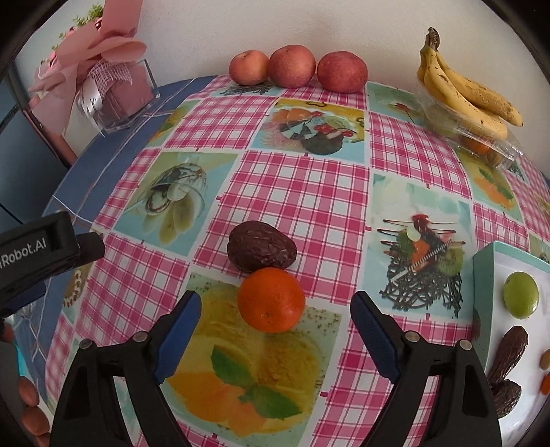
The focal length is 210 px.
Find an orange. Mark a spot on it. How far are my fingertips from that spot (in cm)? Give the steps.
Where the fingertips would meet: pixel (275, 294), depth ~ 12.9 cm
Orange: pixel (270, 297), depth ~ 10.8 cm
Forward = object depth - fingertip depth = 10.8 - 12.9 = -2.1 cm
Right of the fingertips ~ -0.3 cm
Down from the fingertips ~ -0.5 cm
Straight-line distance = sqrt(forward**2 + right**2 + down**2) = sqrt((-2.1)**2 + (-0.3)**2 + (-0.5)**2) = 2.2 cm
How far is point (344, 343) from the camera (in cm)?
11.9
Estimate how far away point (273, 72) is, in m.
0.252
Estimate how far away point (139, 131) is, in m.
0.278
